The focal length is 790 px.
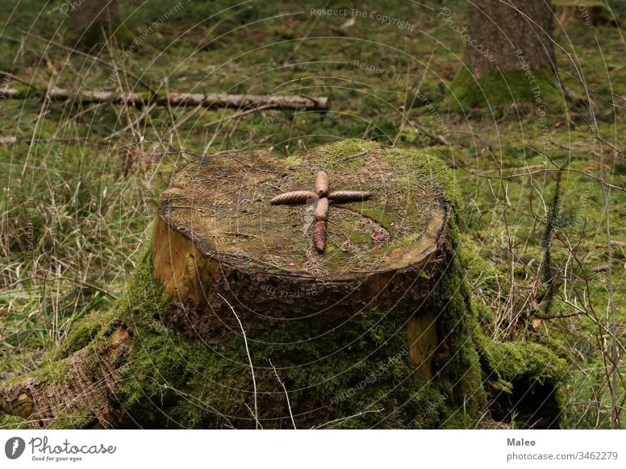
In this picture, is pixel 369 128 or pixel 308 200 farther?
pixel 369 128

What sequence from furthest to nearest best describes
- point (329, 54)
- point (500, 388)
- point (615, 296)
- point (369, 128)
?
point (329, 54) > point (369, 128) > point (615, 296) > point (500, 388)

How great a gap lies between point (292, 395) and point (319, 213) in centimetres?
67

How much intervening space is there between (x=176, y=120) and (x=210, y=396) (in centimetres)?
427

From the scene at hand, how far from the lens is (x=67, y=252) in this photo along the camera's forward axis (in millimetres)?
4470

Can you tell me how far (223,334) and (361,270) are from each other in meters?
0.57

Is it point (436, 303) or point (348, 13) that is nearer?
point (436, 303)

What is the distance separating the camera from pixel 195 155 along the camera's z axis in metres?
5.50

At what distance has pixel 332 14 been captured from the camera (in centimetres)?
959

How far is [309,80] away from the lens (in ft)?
25.0

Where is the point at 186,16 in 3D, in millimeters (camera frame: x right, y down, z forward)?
(-1637, -2830, 10278)

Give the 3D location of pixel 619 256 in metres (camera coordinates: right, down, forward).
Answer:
(1.88, 0.14, 4.87)

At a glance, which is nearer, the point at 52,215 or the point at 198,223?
the point at 198,223

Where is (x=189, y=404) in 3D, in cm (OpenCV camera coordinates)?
(-45, 63, 291)

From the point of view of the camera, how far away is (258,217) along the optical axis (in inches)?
119

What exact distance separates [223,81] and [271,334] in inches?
224

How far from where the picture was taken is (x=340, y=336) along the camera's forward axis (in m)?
2.78

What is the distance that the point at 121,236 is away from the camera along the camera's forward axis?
14.2 feet

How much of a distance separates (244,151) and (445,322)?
1.25m

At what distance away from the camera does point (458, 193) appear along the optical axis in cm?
319

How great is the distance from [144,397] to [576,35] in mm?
8138

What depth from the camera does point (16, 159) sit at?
579 cm

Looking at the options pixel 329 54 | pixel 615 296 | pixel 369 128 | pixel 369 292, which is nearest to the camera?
pixel 369 292
